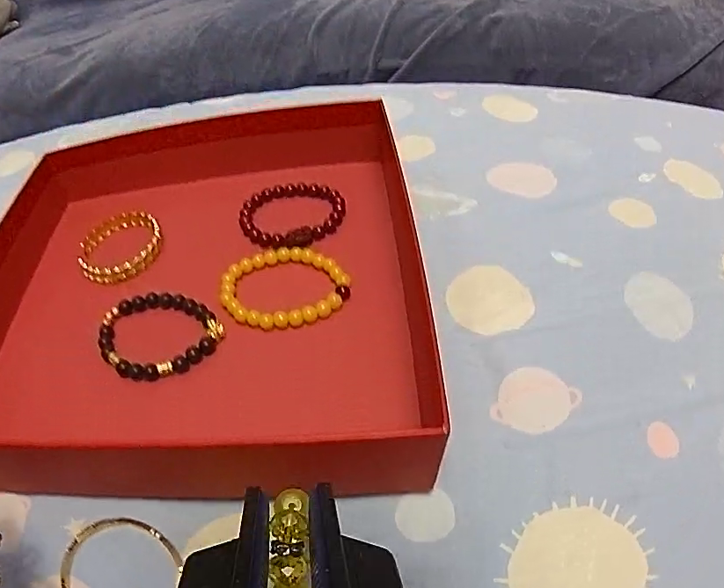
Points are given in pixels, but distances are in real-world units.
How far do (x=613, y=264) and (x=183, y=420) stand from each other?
0.252 m

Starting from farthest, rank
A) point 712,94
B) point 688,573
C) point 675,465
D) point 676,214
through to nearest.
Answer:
1. point 712,94
2. point 676,214
3. point 675,465
4. point 688,573

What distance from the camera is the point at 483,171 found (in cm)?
36.3

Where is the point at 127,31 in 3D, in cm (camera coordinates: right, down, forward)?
(-39.6, -48.9, 83.6)

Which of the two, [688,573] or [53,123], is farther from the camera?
[53,123]

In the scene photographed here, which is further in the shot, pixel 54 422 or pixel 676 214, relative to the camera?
pixel 676 214

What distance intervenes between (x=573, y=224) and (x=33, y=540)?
0.343 m

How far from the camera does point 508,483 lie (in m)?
0.213

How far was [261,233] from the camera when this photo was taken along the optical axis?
0.314 m

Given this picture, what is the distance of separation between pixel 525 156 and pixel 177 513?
323 mm

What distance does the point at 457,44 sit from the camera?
815mm

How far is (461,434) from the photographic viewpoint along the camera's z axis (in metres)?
0.230

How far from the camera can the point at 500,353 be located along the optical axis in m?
0.258

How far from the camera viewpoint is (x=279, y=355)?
0.260 metres

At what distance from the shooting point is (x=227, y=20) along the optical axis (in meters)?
0.813

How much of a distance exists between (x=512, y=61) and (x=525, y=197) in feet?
1.974

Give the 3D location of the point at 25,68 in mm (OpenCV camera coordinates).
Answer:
(-604, -452, 820)
